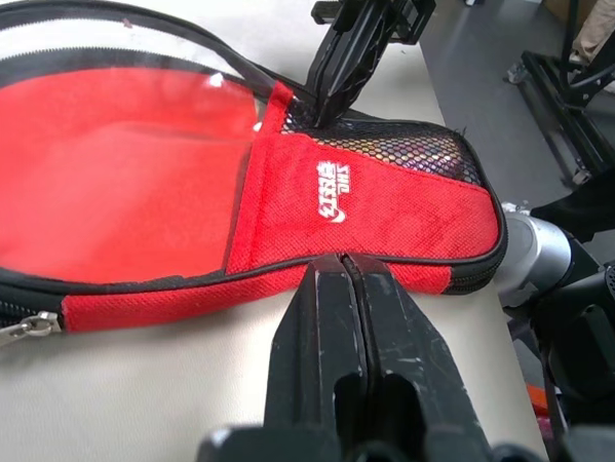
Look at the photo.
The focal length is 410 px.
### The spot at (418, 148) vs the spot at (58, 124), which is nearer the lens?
The spot at (58, 124)

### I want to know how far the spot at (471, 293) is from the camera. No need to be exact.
0.20 m

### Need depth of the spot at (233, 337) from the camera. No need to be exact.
0.16 m

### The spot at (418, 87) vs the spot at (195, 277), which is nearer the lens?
The spot at (195, 277)

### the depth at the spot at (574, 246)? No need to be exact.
0.32 m

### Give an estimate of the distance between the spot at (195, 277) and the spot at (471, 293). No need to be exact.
0.13 m

